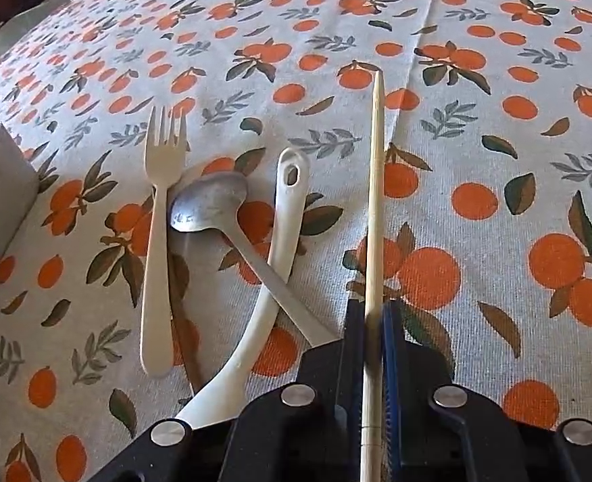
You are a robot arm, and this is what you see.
**Is the single wooden chopstick seen at (x=374, y=229) or is the spot at (x=447, y=68) the farther one from the camera? Tell me briefly.**
The spot at (x=447, y=68) is the farther one.

**How far back from the lens is the spot at (x=217, y=300)? Tell me briefly.**
That's 174 mm.

**Please compare the spot at (x=268, y=263) and the spot at (x=240, y=383) and say which is nearer to the camera. Tell me briefly.**
the spot at (x=240, y=383)

